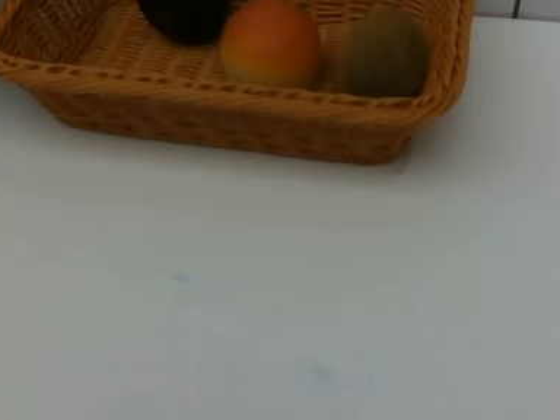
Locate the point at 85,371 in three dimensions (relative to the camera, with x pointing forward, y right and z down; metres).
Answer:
(0.450, -0.098, 0.081)

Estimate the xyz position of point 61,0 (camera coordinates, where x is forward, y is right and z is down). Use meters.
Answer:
(0.625, -0.150, -0.144)

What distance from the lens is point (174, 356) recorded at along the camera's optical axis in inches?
17.91

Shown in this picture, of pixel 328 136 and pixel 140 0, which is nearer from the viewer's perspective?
pixel 328 136

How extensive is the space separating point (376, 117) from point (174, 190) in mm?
134

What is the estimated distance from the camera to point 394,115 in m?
0.492

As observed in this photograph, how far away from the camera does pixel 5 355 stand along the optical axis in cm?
45.8

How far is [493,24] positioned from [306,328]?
12.33 inches

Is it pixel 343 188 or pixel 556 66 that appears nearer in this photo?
pixel 343 188

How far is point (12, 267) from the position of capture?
0.500m

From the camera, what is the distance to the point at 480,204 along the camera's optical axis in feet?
1.728

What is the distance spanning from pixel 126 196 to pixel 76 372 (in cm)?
12.8

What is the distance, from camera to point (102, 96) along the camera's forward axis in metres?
0.537

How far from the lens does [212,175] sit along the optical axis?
55.1 centimetres

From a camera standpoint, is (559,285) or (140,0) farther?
(140,0)

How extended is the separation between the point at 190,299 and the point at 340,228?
0.323 feet

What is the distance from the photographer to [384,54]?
21.18 inches
